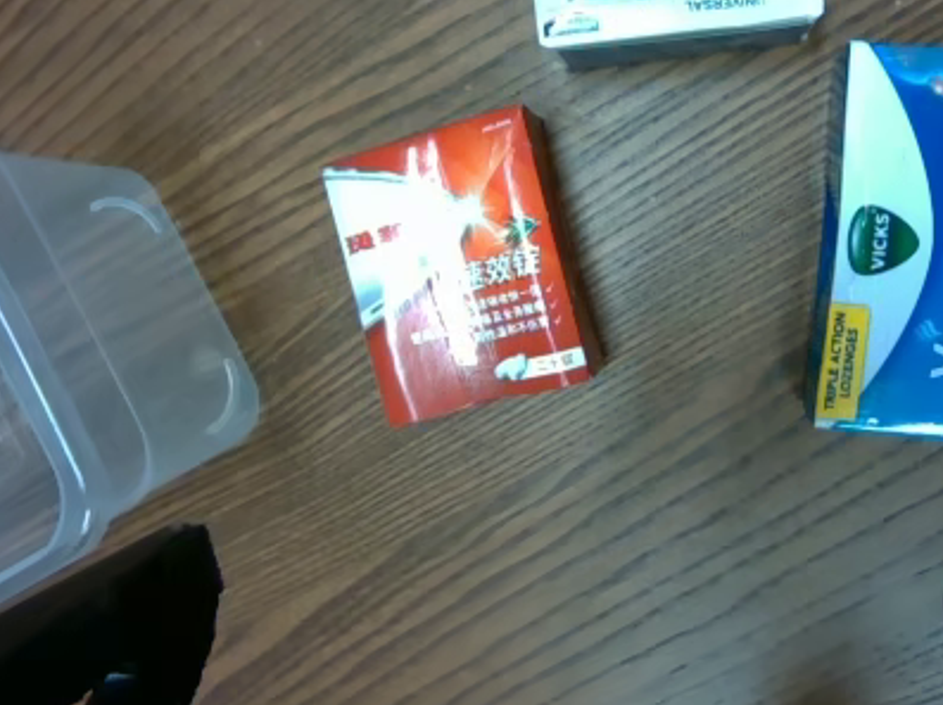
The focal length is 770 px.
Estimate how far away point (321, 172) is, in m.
0.277
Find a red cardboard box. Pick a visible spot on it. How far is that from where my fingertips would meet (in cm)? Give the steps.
Where the fingertips would meet: pixel (570, 569), depth ≈ 9.5 cm
Red cardboard box: pixel (461, 269), depth ≈ 23.7 cm
Forward = object depth - fingertip depth = 23.7 - 9.5 = 14.2 cm
Right of the fingertips ≈ -3.4 cm
Down from the fingertips ≈ -4.0 cm
Distance = √(forward² + right² + down²) = √(14.2² + (-3.4)² + (-4.0)²) = 15.1 cm
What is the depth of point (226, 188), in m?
0.284
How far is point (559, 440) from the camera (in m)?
0.270
